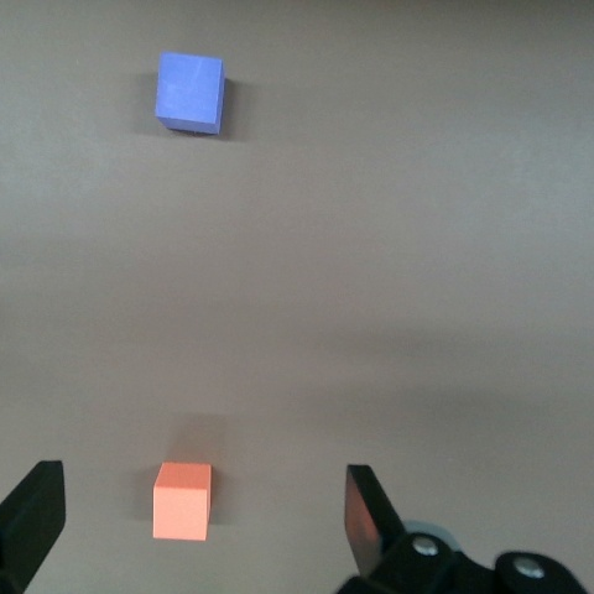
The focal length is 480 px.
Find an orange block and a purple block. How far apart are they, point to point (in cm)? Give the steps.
Orange block: pixel (182, 501), depth ≈ 53.6 cm
Purple block: pixel (189, 93), depth ≈ 46.5 cm
Gap across the image ≈ 42.9 cm
Depth gap = 53.6 - 46.5 = 7.1 cm
Straight-line distance = sqrt(gap across the image^2 + depth gap^2) = sqrt(42.9^2 + 7.1^2) = 43.5 cm
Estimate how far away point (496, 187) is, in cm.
53.3
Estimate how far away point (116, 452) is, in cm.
58.9
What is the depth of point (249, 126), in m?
0.53
